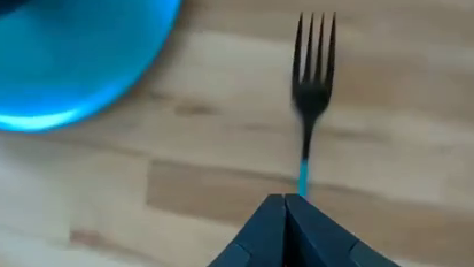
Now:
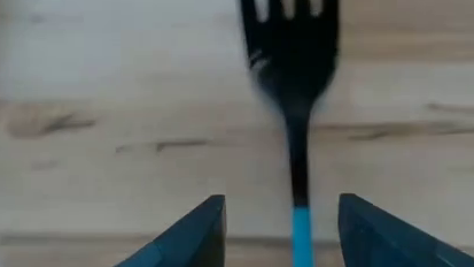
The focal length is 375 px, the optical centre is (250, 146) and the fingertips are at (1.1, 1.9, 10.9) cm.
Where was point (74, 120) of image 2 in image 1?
[207, 110]
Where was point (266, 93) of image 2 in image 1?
[297, 111]
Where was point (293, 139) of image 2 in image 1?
[305, 133]
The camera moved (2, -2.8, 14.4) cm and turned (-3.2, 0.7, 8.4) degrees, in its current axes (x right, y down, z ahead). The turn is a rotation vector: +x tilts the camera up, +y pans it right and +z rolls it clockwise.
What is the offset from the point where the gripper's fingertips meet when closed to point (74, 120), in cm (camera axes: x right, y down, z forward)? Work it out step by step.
Same point in image 1: (207, 110)
Lens distortion: small
Corrected for the turn = (207, 110) rotated by (3.2, -0.7, -8.4) degrees = (196, 96)
Parallax in x = 196 - 74 = 122 px
Pixels from centre = 196 - 250 = -54 px
Depth = (focal length * move right - pixels from centre * move ahead) / parallax = (375 * 2 - (-54) * 14.4) / 122 = (750 - (-777.6)) / 122 = 1527.6 / 122 = 12.5 cm
Right of the camera = (x - centre x) * depth / focal length = (74 - 250) * 12.5 / 375 = -5.9 cm
Down from the camera = (y - centre y) * depth / focal length = (120 - 146) * 12.5 / 375 = -0.9 cm
Offset = (right, down, depth) - fingertips = (-5.9, -0.9, 12.5) - (1.1, 1.9, 10.9) = (-7.0, -2.8, 1.6) cm
Would closing now pinch that exact spot? no
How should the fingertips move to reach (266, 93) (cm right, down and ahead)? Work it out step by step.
Same point in image 1: (297, 111)
Lens distortion: small
Corrected for the turn = (297, 111) rotated by (3.2, -0.7, -8.4) degrees = (286, 84)
Parallax in x = 286 - 266 = 20 px
Pixels from centre = 286 - 250 = 36 px
Depth = (focal length * move right - pixels from centre * move ahead) / parallax = (375 * 2 - 36 * 14.4) / 20 = (750 - 518.4) / 20 = 231.6 / 20 = 11.6 cm
Right of the camera = (x - centre x) * depth / focal length = (266 - 250) * 11.6 / 375 = 0.5 cm
Down from the camera = (y - centre y) * depth / focal length = (93 - 146) * 11.6 / 375 = -1.6 cm
Offset = (right, down, depth) - fingertips = (0.5, -1.6, 11.6) - (1.1, 1.9, 10.9) = (-0.6, -3.5, 0.7) cm
Would closing now pinch that exact spot? no
